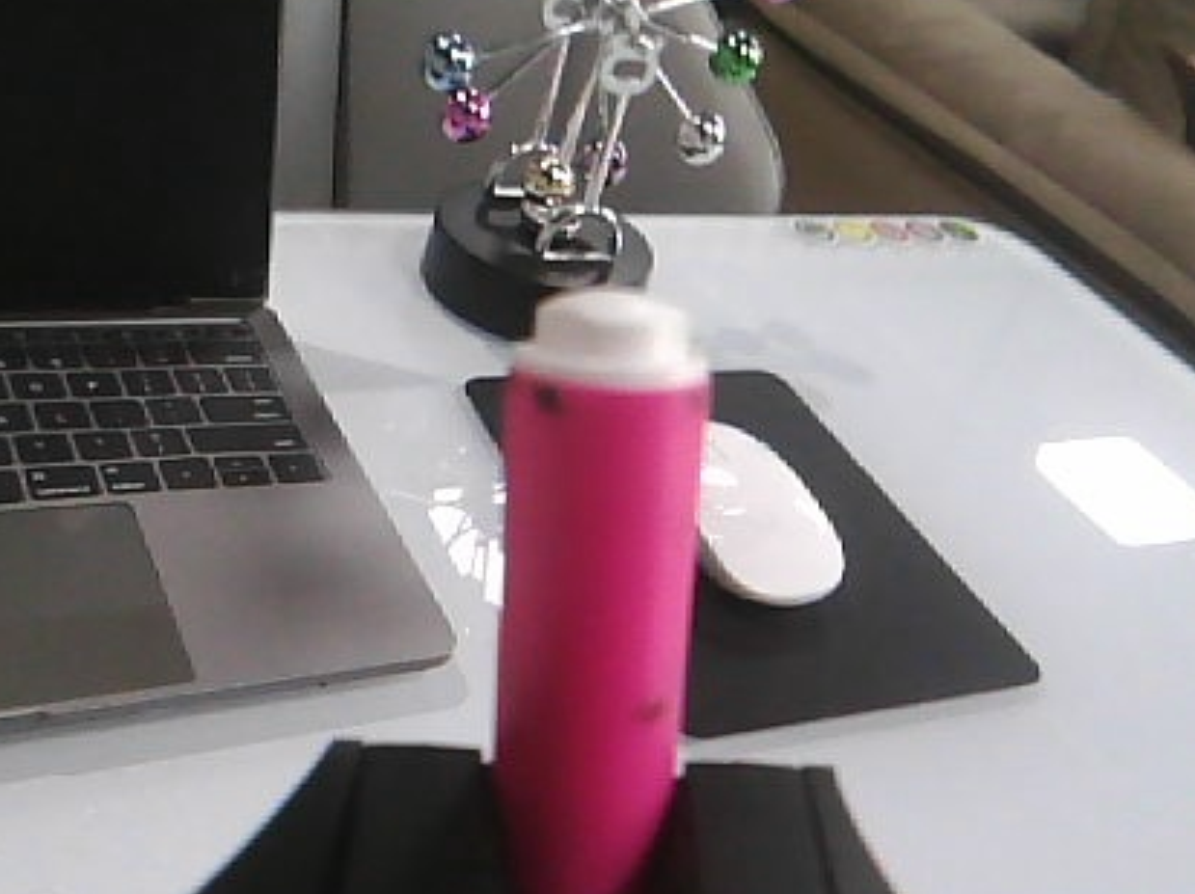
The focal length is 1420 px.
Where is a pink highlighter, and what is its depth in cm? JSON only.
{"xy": [606, 389], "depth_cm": 9.2}
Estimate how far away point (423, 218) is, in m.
0.702
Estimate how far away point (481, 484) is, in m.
0.542
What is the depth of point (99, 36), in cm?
50.3
